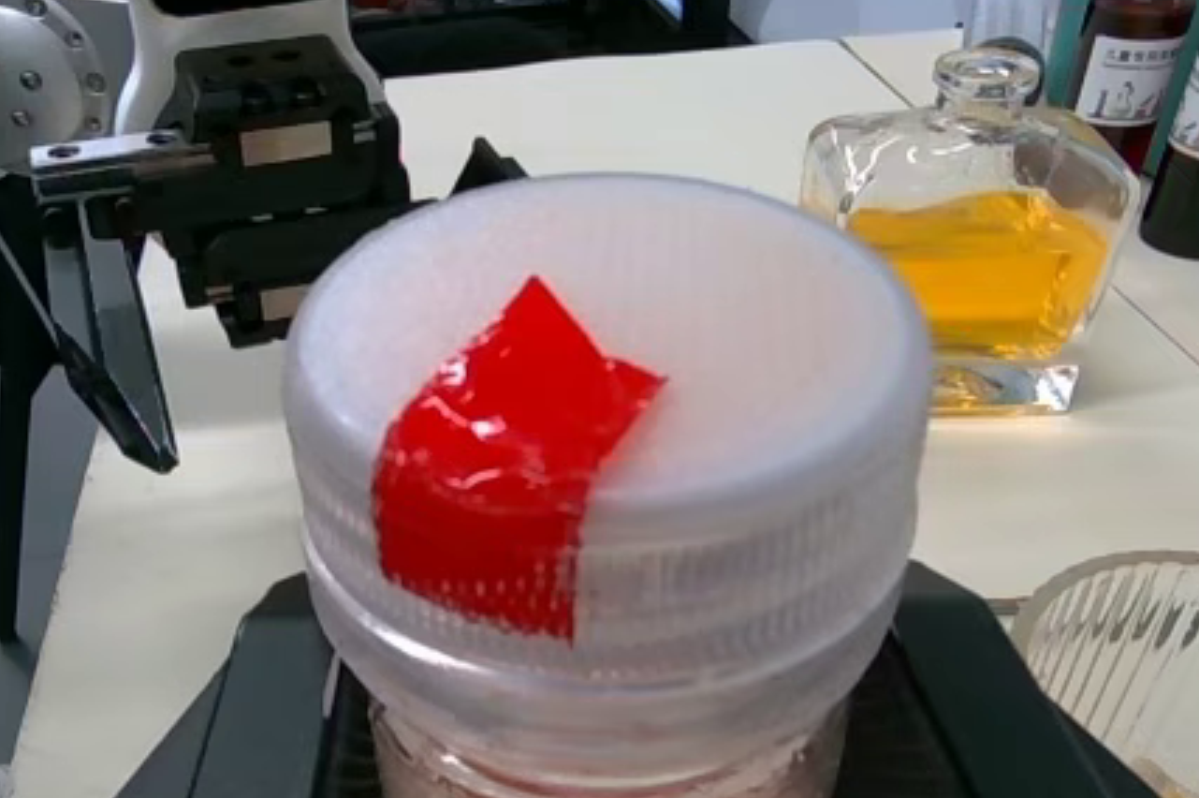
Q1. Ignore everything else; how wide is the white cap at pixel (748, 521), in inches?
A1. 1.3

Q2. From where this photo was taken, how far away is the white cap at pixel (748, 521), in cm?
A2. 5.4

